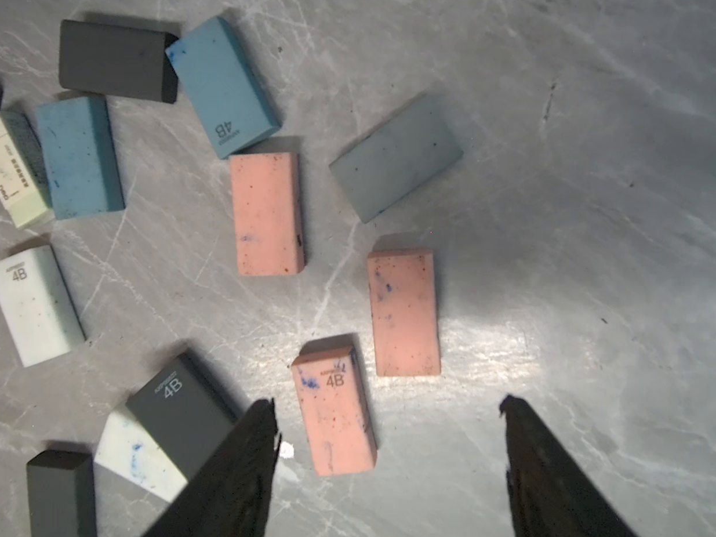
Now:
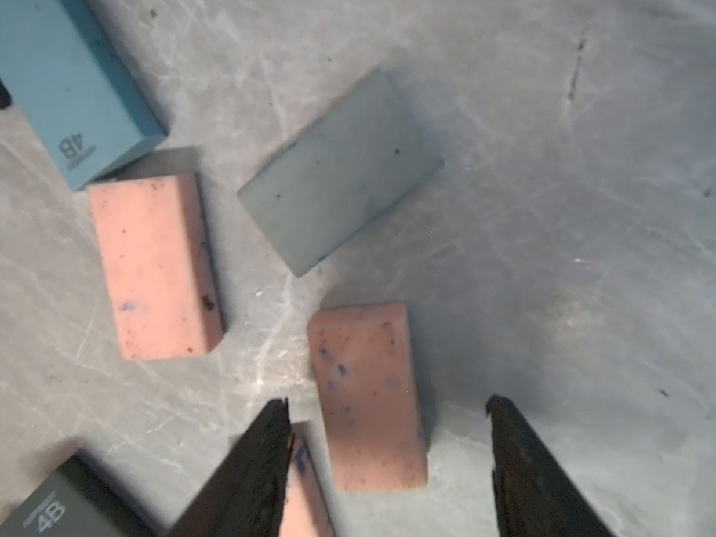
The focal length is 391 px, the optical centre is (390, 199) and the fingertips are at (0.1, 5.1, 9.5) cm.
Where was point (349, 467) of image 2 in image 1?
[388, 357]
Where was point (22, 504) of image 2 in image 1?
[142, 388]
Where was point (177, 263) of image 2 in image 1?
[284, 210]
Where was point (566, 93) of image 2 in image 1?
[543, 115]
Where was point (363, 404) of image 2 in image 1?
[401, 313]
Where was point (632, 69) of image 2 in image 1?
[584, 103]
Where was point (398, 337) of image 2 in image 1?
[427, 266]
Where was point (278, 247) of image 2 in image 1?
[353, 202]
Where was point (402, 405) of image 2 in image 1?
[427, 315]
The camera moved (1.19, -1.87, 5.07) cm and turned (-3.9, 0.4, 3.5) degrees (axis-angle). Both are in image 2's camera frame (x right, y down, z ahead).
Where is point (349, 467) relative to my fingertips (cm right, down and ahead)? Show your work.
Same point in image 1: (388, 357)
Lens distortion: small
Corrected for the turn = (388, 357) rotated by (3.9, -0.4, -3.5) degrees = (394, 327)
Disparity in y = 327 - 467 = -140 px
Pixels from centre = 327 - 199 = 128 px
Depth = (focal length * move down - pixels from centre * move ahead) / disparity = (391 * (-1.87) - 128 * 5.07) / (-140) = (-731.17 - 648.96) / (-140) = -1380.13 / (-140) = 9.9 cm
Right of the camera ~ -1.0 cm
Down from the camera ~ 6.3 cm
From the fingertips = (right, down, depth) - fingertips = (-1.0, 6.3, 9.9) - (0.1, 5.1, 9.5) = (-1.1, 1.2, 0.4) cm
Is that point where the fingertips would close? maybe
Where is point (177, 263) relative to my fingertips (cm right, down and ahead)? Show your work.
Same point in image 1: (284, 210)
Lens distortion: small
Corrected for the turn = (284, 210) rotated by (3.9, -0.4, -3.5) degrees = (281, 190)
Disparity in x = 281 - 177 = 104 px
Pixels from centre = 281 - 390 = -109 px
Depth = (focal length * move right - pixels from centre * move ahead) / disparity = (391 * 1.19 - (-109) * 5.07) / 104 = (465.29 - (-552.63)) / 104 = 1017.92 / 104 = 9.8 cm
Right of the camera = (x - centre x) * depth / focal length = (177 - 390) * 9.8 / 391 = -5.3 cm
Down from the camera = (y - centre y) * depth / focal length = (263 - 199) * 9.8 / 391 = 1.6 cm
From the fingertips = (right, down, depth) - fingertips = (-5.3, 1.6, 9.8) - (0.1, 5.1, 9.5) = (-5.4, -3.5, 0.3) cm
Is that point where the fingertips would close? no
